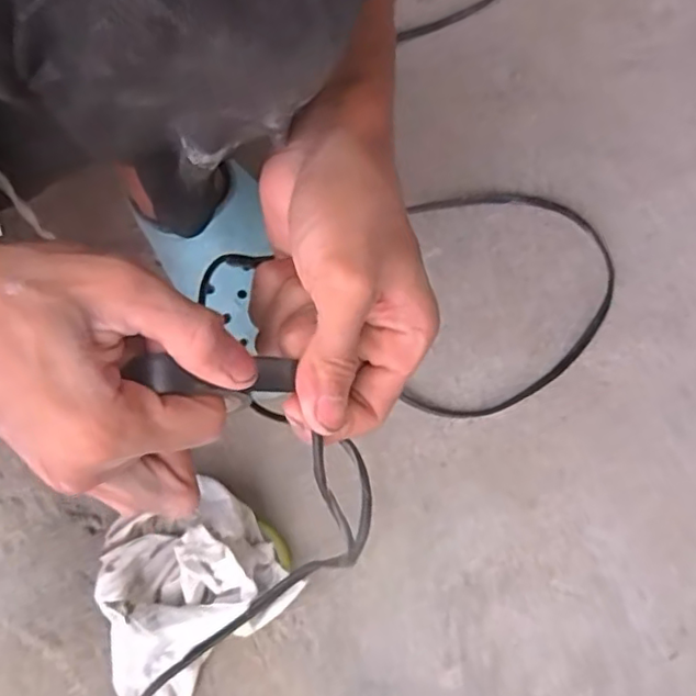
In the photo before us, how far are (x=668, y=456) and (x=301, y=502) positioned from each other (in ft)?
0.905

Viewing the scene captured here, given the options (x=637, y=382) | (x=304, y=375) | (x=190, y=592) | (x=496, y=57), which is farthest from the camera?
(x=496, y=57)

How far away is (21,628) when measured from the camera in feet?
1.780

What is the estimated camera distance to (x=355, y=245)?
0.829 feet

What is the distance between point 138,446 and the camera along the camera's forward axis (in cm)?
23.3

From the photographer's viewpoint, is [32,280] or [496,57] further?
[496,57]

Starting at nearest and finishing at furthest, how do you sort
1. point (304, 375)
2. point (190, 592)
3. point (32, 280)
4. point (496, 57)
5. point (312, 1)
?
point (312, 1)
point (32, 280)
point (304, 375)
point (190, 592)
point (496, 57)

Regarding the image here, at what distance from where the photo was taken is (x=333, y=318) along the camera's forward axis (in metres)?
0.257

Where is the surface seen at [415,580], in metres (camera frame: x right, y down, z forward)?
(0.049, 0.170, 0.513)

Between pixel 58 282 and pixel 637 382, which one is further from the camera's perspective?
pixel 637 382

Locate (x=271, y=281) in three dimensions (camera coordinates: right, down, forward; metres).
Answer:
(-0.034, -0.030, 0.299)

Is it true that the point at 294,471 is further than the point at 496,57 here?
No

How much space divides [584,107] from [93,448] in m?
0.525

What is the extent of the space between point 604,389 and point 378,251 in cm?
34.0

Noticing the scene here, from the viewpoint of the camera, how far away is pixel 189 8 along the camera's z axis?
146mm

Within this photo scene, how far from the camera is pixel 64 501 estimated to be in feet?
1.850

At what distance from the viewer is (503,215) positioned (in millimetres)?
567

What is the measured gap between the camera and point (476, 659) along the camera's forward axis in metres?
0.492

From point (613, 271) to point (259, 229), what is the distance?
0.283 m

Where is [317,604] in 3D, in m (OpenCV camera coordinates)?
(-0.023, 0.190, 0.517)

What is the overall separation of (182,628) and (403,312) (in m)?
0.312

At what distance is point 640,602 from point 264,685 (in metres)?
0.274

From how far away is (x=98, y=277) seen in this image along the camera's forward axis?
23.3 centimetres
